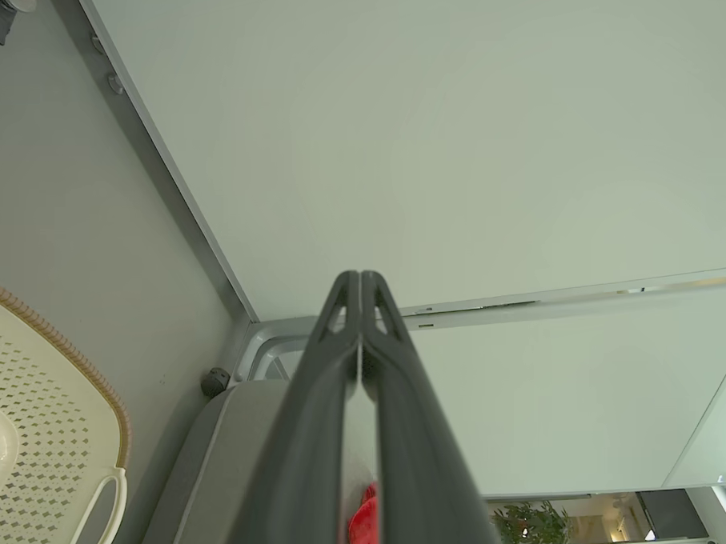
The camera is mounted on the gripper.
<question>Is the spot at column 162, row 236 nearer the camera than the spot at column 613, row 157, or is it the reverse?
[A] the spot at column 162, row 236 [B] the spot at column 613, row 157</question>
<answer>[B] the spot at column 613, row 157</answer>
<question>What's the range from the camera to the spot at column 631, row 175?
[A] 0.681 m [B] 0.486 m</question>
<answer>[A] 0.681 m</answer>
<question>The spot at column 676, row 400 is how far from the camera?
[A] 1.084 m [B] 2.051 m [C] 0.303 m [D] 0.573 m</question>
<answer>[A] 1.084 m</answer>
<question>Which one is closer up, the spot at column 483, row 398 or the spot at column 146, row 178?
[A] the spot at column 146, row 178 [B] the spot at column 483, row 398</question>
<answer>[A] the spot at column 146, row 178</answer>
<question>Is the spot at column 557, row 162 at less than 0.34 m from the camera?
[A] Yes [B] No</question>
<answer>[B] No</answer>
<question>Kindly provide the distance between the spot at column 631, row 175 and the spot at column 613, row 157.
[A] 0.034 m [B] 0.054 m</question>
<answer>[B] 0.054 m</answer>
